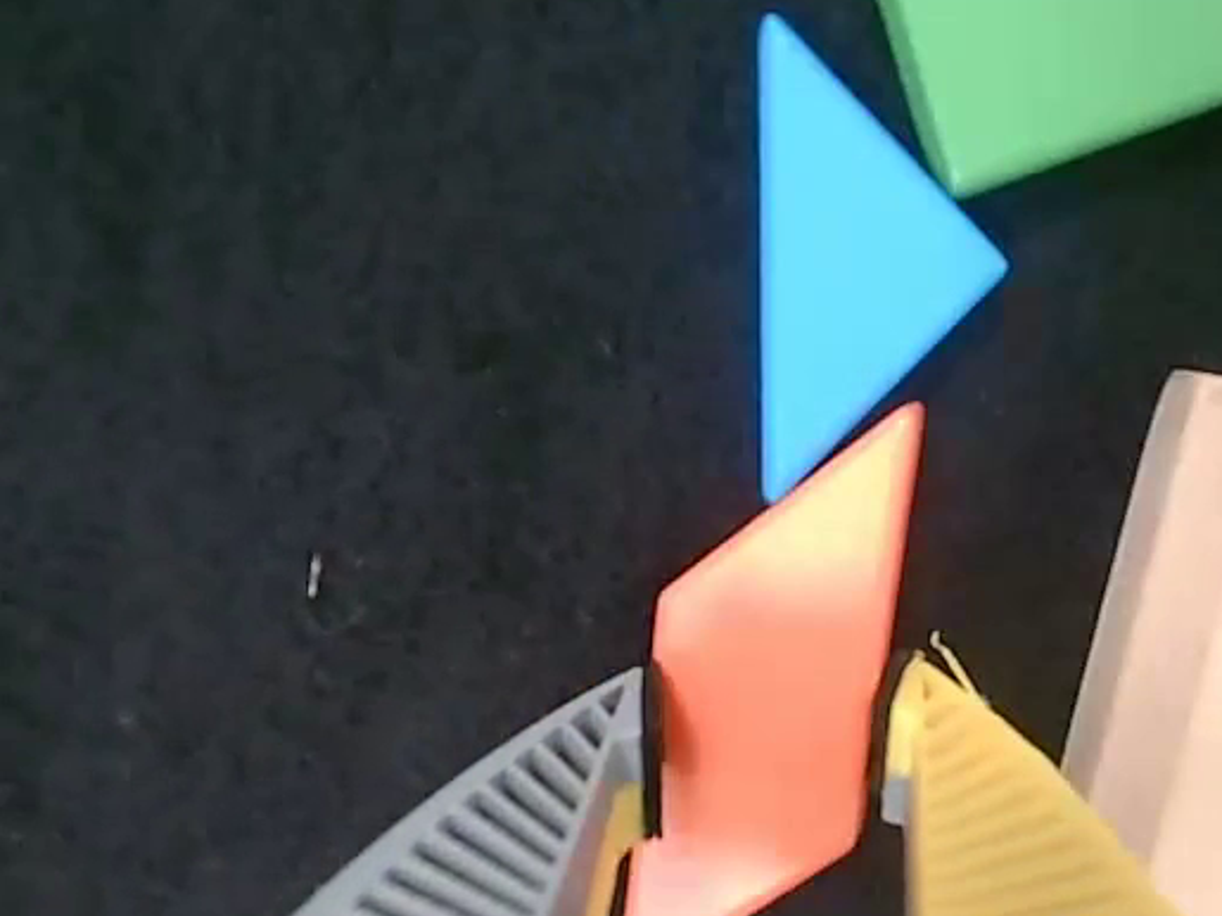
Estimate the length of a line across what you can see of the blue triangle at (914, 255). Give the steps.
Physical size ≈ 2.3 cm
Opposite edges: (761, 257), (1003, 255)
Apparent size = √((1003 − 761)² + (257 − 255)²) = 242 px
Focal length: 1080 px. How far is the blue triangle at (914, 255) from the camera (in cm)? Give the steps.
Depth = focal length × physical size ÷ apparent size = 1080 × 2.3 ÷ 242 = 10.3 cm
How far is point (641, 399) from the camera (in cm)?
11.2
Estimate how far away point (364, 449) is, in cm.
11.3
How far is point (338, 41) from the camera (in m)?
0.105
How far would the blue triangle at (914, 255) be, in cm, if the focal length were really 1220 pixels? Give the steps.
Depth = focal length × physical size ÷ apparent size = 1220 × 2.3 ÷ 242 = 11.6 cm
